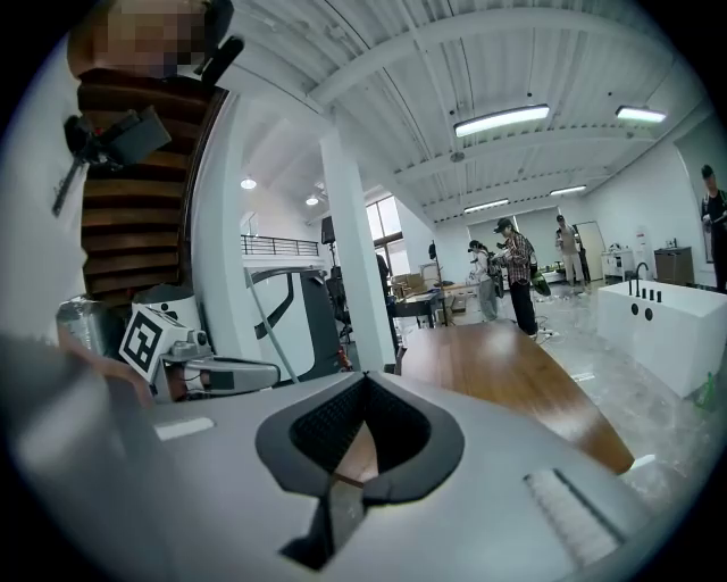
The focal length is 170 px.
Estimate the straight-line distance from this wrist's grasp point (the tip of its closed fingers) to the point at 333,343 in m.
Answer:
1.39

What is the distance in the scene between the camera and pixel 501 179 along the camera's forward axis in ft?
8.83

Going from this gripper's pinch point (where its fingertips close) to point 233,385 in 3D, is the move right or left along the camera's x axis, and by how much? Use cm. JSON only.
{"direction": "left", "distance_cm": 12.9}

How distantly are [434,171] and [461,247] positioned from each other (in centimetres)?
324.7

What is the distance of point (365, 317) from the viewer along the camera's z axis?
51.01 inches

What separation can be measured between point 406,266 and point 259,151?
6.14 metres

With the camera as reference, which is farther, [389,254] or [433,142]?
[389,254]

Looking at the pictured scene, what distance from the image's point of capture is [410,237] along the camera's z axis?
5.92 metres

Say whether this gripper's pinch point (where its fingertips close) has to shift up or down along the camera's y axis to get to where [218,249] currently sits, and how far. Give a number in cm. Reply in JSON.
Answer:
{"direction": "up", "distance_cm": 25.1}

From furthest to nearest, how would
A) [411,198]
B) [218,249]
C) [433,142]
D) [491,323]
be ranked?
1. [411,198]
2. [433,142]
3. [491,323]
4. [218,249]

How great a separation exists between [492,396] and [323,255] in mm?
7894

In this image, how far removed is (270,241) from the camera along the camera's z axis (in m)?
6.30

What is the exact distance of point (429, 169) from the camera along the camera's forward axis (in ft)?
7.38

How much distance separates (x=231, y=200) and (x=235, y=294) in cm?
49.3

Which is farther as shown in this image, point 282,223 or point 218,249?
point 282,223

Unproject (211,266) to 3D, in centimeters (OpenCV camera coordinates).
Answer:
(-89.5, -12.9, 79.2)

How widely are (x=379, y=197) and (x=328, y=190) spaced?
609.8 centimetres

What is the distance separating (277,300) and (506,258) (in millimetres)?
2485

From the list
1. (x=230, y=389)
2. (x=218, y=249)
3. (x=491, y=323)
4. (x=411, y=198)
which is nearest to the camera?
(x=230, y=389)

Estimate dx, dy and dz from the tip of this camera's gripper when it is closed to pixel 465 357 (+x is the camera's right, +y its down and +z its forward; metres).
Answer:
(0.410, 0.227, 0.508)

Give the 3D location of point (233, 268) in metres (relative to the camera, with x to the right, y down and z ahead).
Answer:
(-0.631, -0.095, 0.694)

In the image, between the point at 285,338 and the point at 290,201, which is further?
the point at 290,201

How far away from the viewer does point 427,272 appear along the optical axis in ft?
18.91

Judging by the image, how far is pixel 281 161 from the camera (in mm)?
4171

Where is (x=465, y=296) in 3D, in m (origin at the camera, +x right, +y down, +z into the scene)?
(3.162, 0.236, 5.025)

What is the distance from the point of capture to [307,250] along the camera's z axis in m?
7.66

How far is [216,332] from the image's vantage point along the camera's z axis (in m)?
0.90
